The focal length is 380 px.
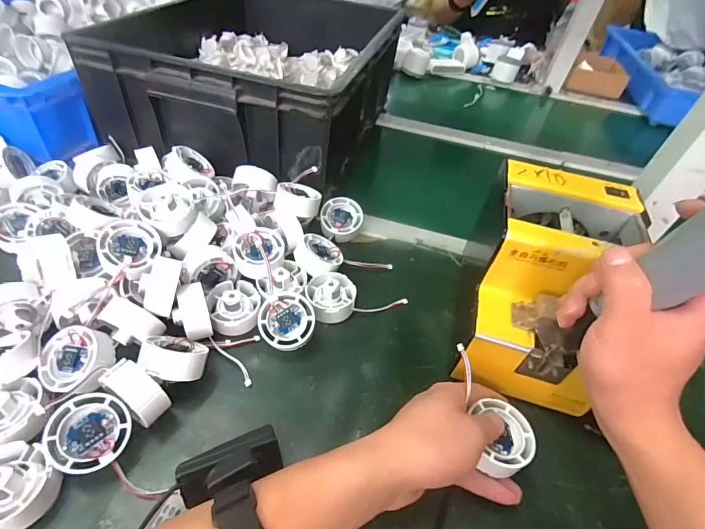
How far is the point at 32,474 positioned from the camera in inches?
10.39

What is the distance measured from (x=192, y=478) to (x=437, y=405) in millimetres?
177

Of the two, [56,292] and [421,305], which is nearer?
[56,292]

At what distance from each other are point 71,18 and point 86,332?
71.9cm

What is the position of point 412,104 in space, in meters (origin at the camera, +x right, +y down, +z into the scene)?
(0.157, -0.429, 1.040)

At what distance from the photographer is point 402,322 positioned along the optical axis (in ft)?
1.36

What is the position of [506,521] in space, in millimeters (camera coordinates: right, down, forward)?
(117, 197, 297)

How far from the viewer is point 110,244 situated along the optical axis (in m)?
0.35

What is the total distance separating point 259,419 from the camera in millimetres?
330

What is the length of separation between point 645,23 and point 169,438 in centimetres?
175.6

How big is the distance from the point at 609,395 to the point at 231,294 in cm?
31.9

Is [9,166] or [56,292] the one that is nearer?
[56,292]

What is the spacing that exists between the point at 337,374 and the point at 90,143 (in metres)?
0.51

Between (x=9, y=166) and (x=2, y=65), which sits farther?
(x=2, y=65)

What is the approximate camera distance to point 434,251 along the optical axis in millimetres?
497

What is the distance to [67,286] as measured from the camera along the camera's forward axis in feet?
1.10

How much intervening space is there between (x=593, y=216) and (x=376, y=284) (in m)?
0.23

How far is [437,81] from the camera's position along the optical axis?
104.2cm

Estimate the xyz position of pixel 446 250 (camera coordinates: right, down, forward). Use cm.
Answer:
(12.0, -1.7, 50.1)

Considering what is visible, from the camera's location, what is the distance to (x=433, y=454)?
0.807ft

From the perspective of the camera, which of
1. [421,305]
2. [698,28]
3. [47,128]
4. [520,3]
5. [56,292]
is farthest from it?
[520,3]

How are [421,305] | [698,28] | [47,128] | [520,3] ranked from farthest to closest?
[520,3]
[698,28]
[47,128]
[421,305]

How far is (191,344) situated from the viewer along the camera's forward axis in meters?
0.35
